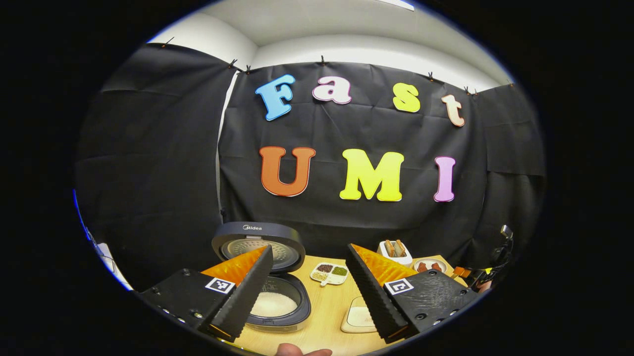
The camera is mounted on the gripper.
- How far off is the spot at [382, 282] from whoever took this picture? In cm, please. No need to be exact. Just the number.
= 7
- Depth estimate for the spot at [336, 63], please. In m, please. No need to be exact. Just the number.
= 0.73
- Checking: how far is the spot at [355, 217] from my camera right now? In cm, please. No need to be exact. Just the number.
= 79
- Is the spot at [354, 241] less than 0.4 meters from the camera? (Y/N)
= N
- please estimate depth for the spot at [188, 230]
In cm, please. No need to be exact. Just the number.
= 64
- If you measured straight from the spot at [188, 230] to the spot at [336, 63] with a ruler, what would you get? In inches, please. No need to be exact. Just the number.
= 57
